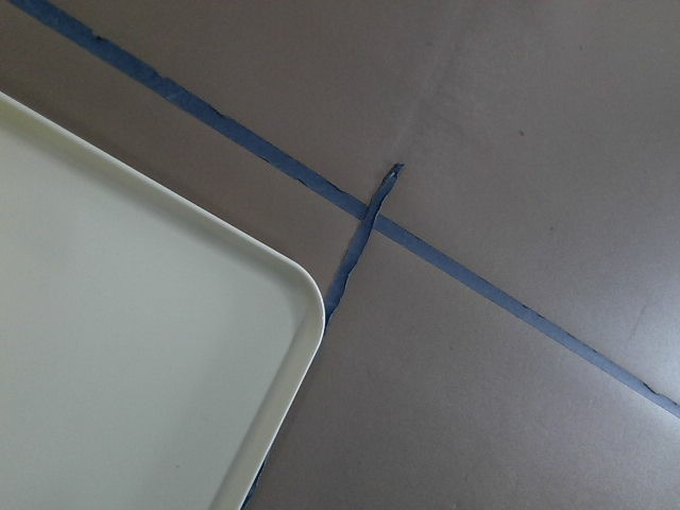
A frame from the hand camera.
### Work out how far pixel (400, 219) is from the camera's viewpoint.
Around 30.1cm

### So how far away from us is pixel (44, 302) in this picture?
Around 21.9cm

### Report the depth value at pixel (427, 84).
Around 31.0cm

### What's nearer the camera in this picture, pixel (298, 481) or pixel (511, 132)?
Pixel (298, 481)

